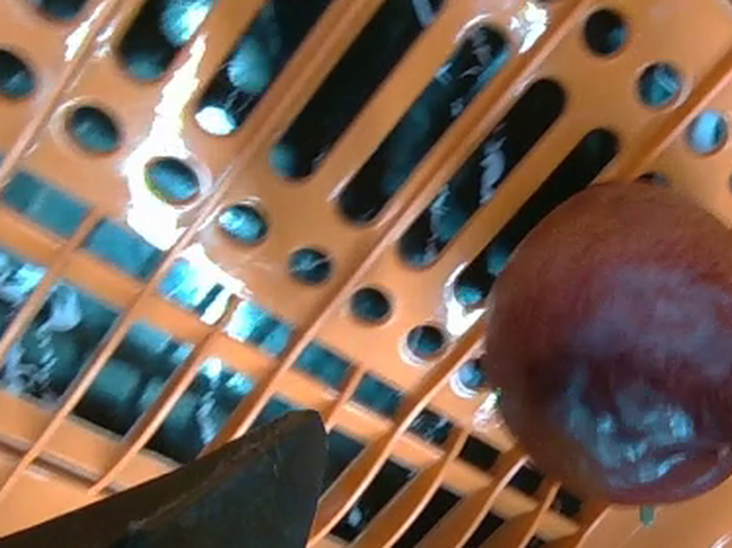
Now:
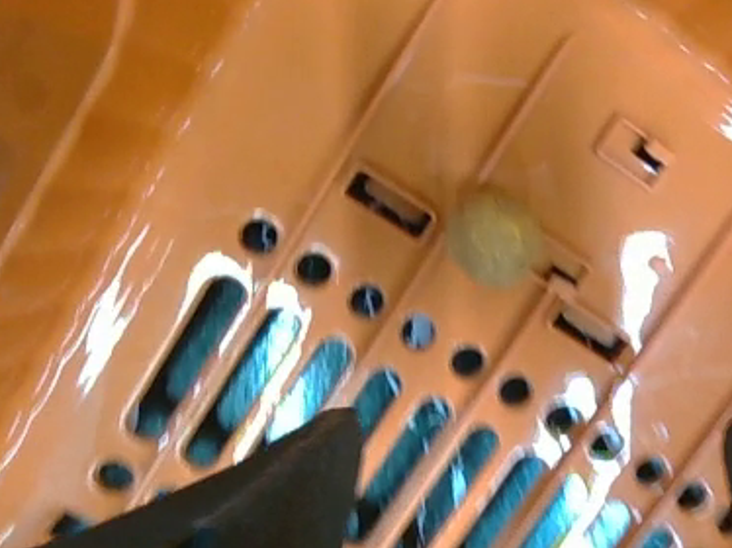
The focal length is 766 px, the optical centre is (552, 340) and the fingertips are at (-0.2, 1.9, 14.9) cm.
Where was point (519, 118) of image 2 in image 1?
out of view
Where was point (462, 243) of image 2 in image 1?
out of view
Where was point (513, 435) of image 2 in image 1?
[582, 93]
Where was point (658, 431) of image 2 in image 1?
out of view
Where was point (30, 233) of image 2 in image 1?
out of view
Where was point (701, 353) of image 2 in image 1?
out of view
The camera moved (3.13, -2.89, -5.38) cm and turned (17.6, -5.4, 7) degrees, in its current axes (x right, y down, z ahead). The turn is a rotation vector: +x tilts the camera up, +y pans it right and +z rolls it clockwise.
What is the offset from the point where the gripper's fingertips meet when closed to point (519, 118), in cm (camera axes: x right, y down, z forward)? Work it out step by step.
Match in image 1: out of view, so can't triangulate
Depth ≈ 20.0 cm
Right of the camera = (x - centre x) * depth / focal length = (519 - 552) * 20.0 / 766 = -0.9 cm
Down from the camera = (y - centre y) * depth / focal length = (118 - 340) * 20.0 / 766 = -5.8 cm
Offset = (right, down, depth) - fingertips = (-0.9, -5.8, 20.0) - (-0.2, 1.9, 14.9) = (-0.7, -7.7, 5.1) cm
Would the fingertips close on that exact spot? no
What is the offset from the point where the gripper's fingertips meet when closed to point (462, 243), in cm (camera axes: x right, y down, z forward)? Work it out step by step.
Match in image 1: out of view, so can't triangulate
Depth ≈ 19.6 cm
Right of the camera = (x - centre x) * depth / focal length = (462 - 552) * 19.6 / 766 = -2.3 cm
Down from the camera = (y - centre y) * depth / focal length = (243 - 340) * 19.6 / 766 = -2.5 cm
Offset = (right, down, depth) - fingertips = (-2.3, -2.5, 19.6) - (-0.2, 1.9, 14.9) = (-2.1, -4.4, 4.7) cm
Would the fingertips close on that exact spot? no
